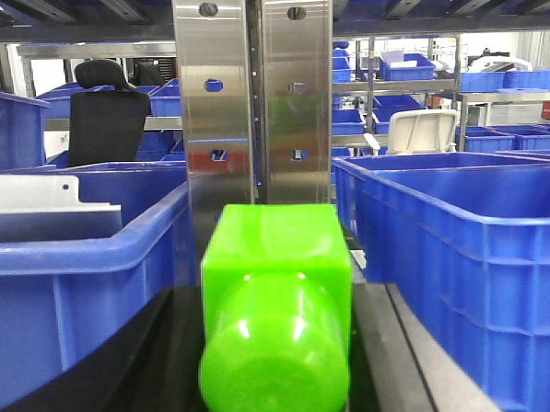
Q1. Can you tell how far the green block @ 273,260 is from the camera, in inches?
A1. Approximately 3.6in.

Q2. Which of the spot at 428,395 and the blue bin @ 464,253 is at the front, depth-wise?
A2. The closer one is the spot at 428,395.

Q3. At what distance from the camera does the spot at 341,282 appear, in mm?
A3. It's roughly 92mm from the lens.

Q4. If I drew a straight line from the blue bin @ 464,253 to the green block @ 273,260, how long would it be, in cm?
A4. Estimated: 28.5cm.

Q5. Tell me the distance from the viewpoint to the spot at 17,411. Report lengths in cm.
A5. Its depth is about 6.7cm.

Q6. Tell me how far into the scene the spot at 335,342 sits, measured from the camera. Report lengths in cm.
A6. The spot at 335,342 sits about 8.4cm away.

